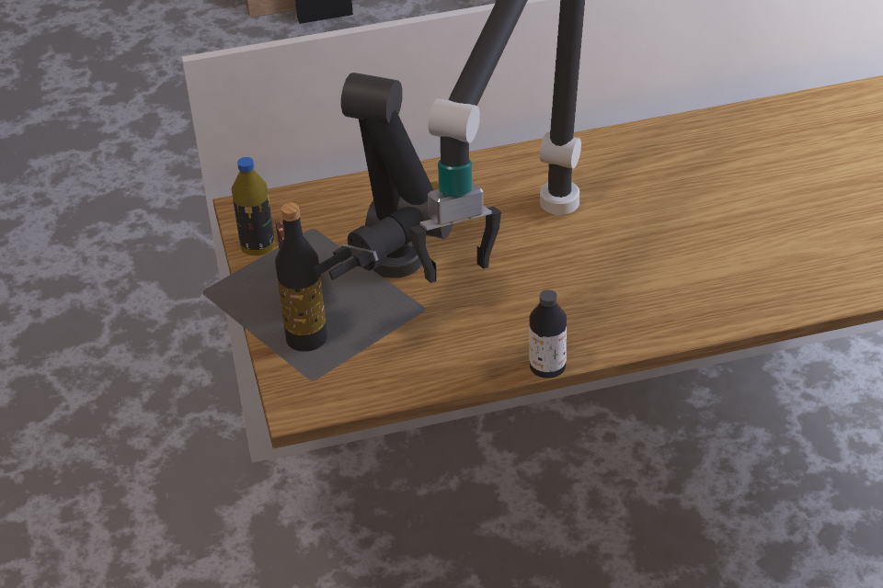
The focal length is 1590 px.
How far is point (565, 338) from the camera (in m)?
2.77
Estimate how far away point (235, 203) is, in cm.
301.9
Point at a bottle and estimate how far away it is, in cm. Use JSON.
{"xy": [300, 286], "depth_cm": 277.7}
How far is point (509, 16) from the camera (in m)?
2.59
